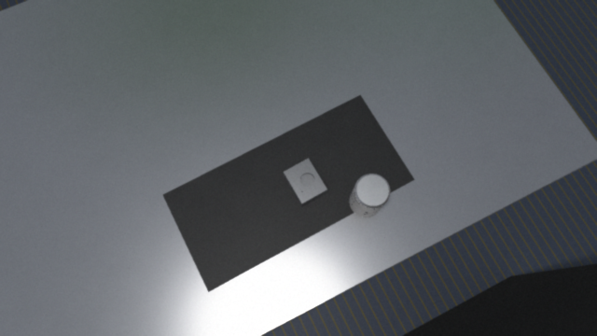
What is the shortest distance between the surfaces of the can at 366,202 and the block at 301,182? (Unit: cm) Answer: 5.3 cm.
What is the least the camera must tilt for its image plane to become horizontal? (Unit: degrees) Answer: 17 deg.
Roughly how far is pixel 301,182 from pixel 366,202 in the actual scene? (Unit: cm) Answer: 16.9 cm.
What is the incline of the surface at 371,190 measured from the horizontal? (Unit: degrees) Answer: 0 deg.
